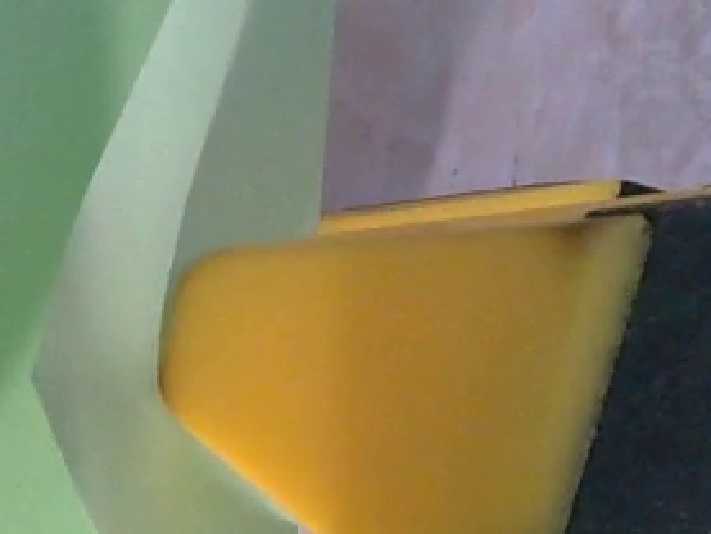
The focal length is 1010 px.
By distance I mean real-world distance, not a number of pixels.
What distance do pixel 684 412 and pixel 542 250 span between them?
15 millimetres

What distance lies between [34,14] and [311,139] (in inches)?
1.99

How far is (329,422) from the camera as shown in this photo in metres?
0.080

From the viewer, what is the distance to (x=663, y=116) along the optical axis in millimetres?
341

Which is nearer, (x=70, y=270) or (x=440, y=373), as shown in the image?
(x=440, y=373)

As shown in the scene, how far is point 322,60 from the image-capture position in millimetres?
150

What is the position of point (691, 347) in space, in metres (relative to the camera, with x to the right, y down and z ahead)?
(0.023, 0.006, 0.075)

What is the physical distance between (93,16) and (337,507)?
0.065 metres

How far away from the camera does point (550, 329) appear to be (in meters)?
0.073

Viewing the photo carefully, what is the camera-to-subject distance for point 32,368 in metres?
0.107

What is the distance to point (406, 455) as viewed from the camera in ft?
0.250

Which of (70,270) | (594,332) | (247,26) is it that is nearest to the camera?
(594,332)

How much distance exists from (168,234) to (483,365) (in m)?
0.052

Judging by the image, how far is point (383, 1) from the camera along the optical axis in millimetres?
174

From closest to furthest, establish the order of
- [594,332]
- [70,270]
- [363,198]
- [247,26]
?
[594,332]
[70,270]
[247,26]
[363,198]

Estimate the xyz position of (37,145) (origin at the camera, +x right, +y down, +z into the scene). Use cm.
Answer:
(-3.4, -1.3, 10.7)

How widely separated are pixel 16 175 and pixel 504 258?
5.6cm

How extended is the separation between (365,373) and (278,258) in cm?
1.4

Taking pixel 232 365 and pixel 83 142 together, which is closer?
pixel 232 365

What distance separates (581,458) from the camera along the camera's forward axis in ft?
0.241

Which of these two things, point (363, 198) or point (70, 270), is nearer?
point (70, 270)

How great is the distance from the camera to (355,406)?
79 millimetres

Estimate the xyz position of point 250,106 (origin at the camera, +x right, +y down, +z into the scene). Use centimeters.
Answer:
(-1.4, -2.1, 13.3)
